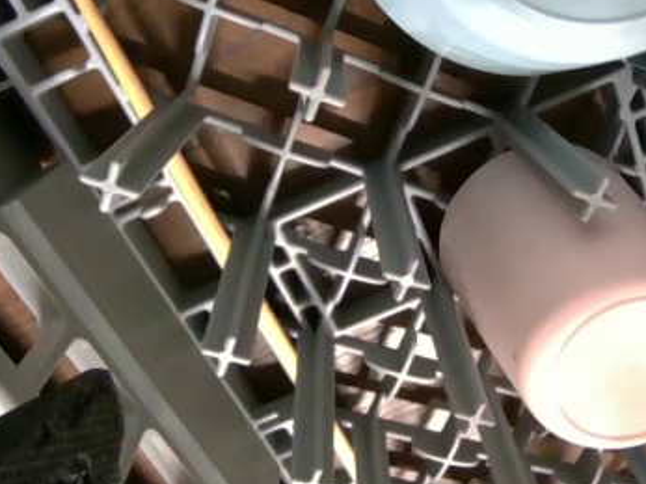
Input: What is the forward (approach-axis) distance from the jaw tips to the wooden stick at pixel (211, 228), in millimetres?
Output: Roughly 129 millimetres.
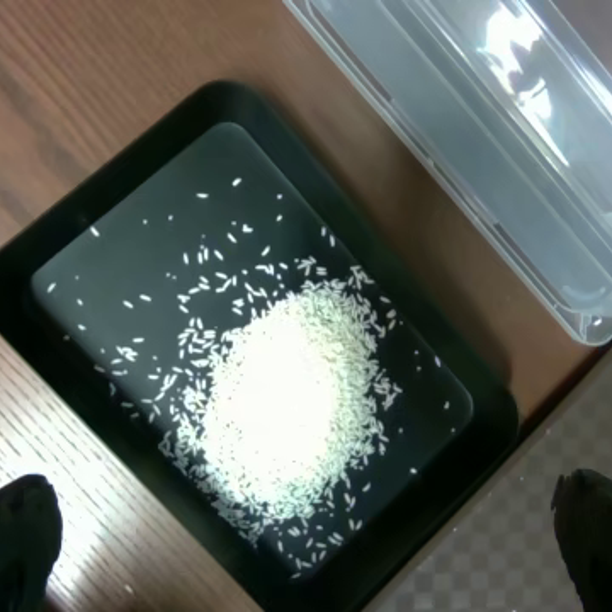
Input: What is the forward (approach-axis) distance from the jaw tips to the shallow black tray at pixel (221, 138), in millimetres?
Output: Roughly 276 millimetres.
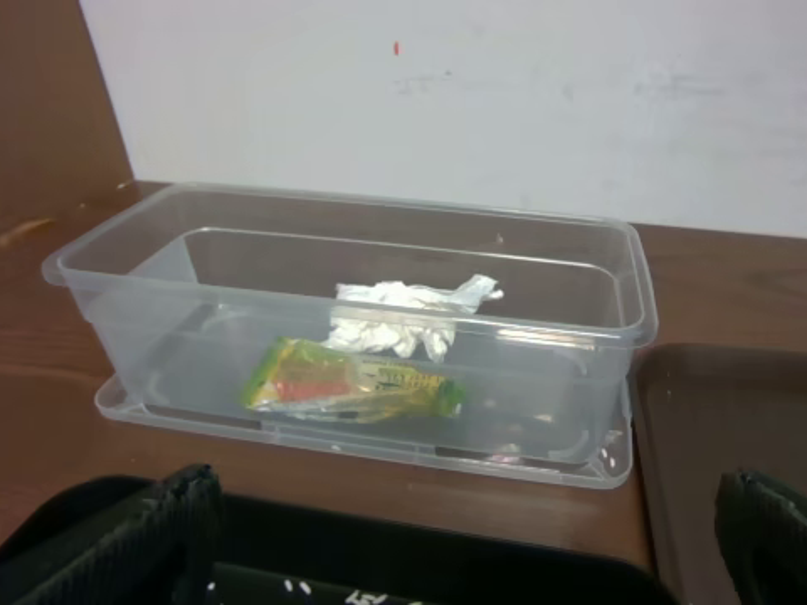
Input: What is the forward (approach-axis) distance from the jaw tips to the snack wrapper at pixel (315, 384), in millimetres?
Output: Roughly 183 millimetres.
